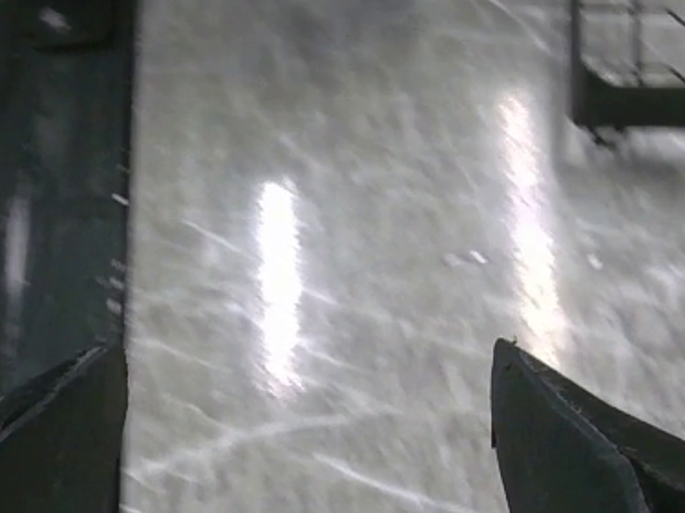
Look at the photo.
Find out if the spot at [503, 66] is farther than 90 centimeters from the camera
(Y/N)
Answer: N
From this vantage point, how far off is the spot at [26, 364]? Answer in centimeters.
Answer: Roughly 40.0 centimeters from the viewpoint.
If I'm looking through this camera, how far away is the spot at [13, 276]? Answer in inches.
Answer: Somewhere near 16.5 inches.
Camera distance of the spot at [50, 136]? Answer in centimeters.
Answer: It's roughly 44.4 centimeters from the lens.
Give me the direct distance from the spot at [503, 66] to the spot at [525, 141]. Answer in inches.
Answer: Best guess: 1.9 inches.
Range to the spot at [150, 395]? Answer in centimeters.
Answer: Roughly 38.8 centimeters from the viewpoint.
